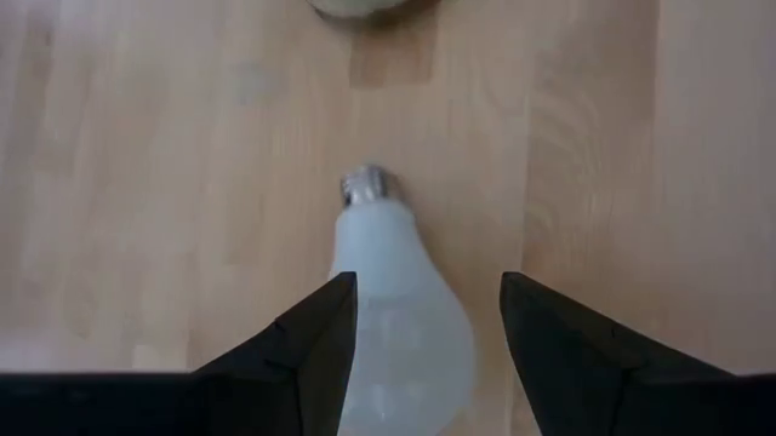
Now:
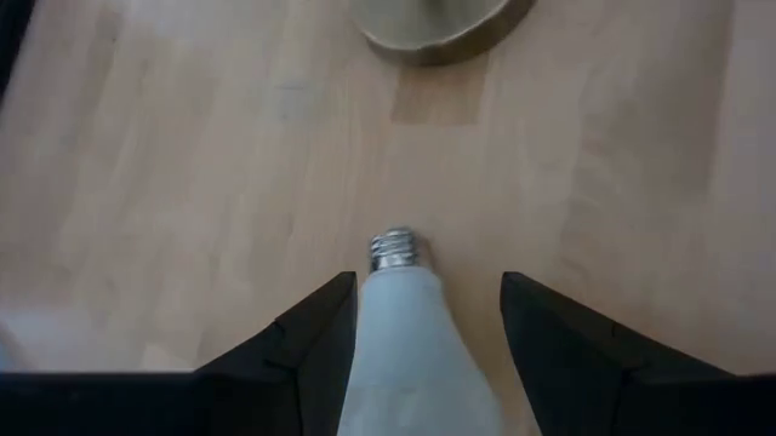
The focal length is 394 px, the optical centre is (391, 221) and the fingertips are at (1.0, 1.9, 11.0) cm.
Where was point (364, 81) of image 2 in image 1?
[318, 53]
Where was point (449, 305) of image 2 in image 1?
[422, 239]
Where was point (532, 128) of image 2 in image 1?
[487, 75]
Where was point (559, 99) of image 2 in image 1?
[509, 44]
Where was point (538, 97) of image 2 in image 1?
[489, 44]
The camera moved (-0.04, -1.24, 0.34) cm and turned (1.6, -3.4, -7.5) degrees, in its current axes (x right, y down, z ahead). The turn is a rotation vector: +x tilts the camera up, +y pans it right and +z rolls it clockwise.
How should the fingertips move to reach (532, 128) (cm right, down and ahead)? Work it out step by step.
In image 1: (487, 75)
Lens distortion: small
Corrected for the turn = (487, 75) rotated by (-1.6, 3.4, 7.5) degrees = (529, 100)
Shift in y = 100 − 128 = -28 px
Pixels from centre = 100 − 221 = -121 px
Depth = (focal length × move down − pixels from centre × move ahead) ÷ shift = (394 × (-1.24) − (-121) × 0.34) ÷ (-28) = (-488.56 − (-41.14)) ÷ (-28) = -447.42 ÷ (-28) = 16.0 cm
Right of the camera = (x − centre x) × depth ÷ focal length = (532 − 391) × 16.0 ÷ 394 = 5.7 cm
Down from the camera = (y − centre y) × depth ÷ focal length = (128 − 221) × 16.0 ÷ 394 = -3.8 cm
Offset = (right, down, depth) − fingertips = (5.7, -3.8, 16.0) − (1.0, 1.9, 11.0) = (4.7, -5.7, 5.0) cm
Between the fingers? no
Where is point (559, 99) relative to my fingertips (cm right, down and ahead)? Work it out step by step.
In image 1: (509, 44)
Lens distortion: small
Corrected for the turn = (509, 44) rotated by (-1.6, 3.4, 7.5) degrees = (555, 72)
Shift in y = 72 − 99 = -27 px
Pixels from centre = 72 − 221 = -149 px
Depth = (focal length × move down − pixels from centre × move ahead) ÷ shift = (394 × (-1.24) − (-149) × 0.34) ÷ (-27) = (-488.56 − (-50.66)) ÷ (-27) = -437.9 ÷ (-27) = 16.2 cm
Right of the camera = (x − centre x) × depth ÷ focal length = (559 − 391) × 16.2 ÷ 394 = 6.9 cm
Down from the camera = (y − centre y) × depth ÷ focal length = (99 − 221) × 16.2 ÷ 394 = -5.0 cm
Offset = (right, down, depth) − fingertips = (6.9, -5.0, 16.2) − (1.0, 1.9, 11.0) = (5.9, -6.9, 5.2) cm
Between the fingers? no
